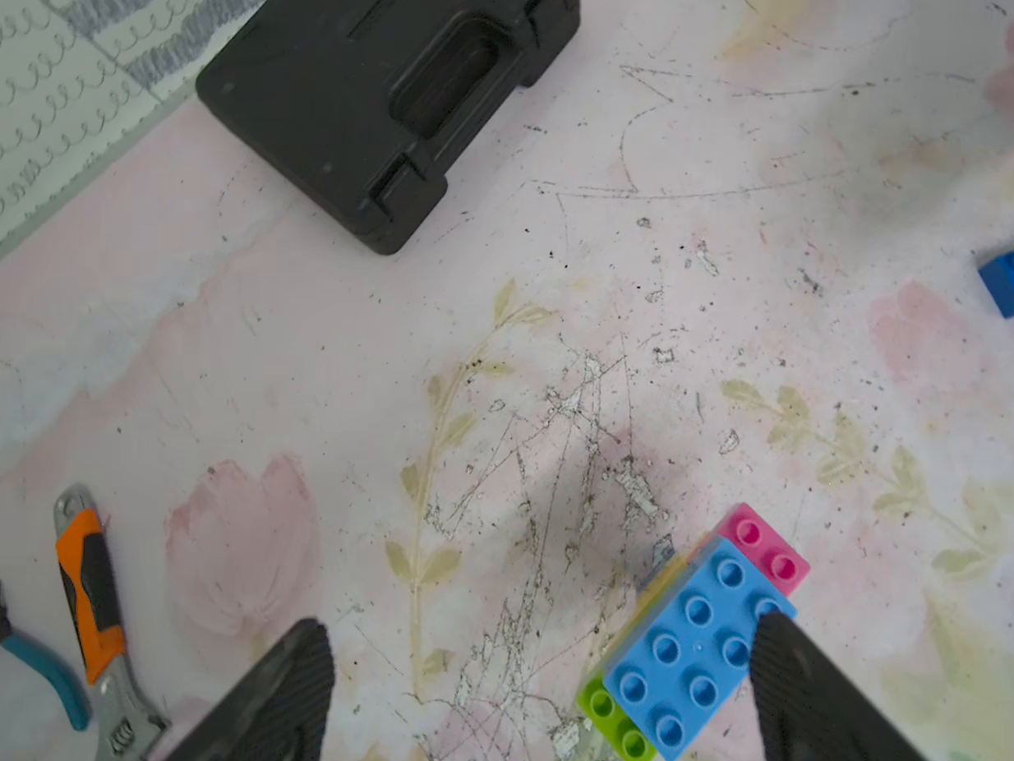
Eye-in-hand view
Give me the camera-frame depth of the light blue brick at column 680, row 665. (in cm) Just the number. 18.4
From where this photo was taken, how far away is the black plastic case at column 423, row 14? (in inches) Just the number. 14.8
